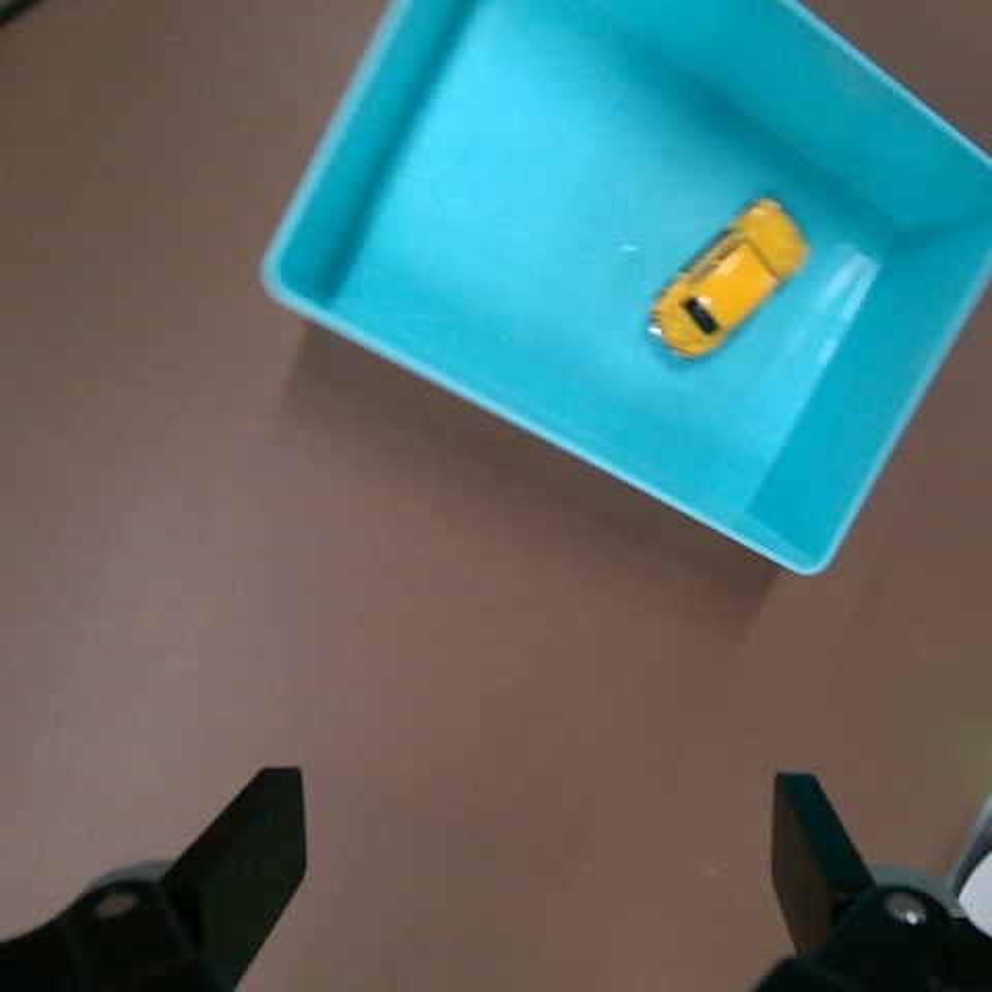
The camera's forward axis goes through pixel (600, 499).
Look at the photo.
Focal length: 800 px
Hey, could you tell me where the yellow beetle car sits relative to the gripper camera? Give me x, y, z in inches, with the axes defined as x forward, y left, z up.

(19.1, -3.9, 6.0)

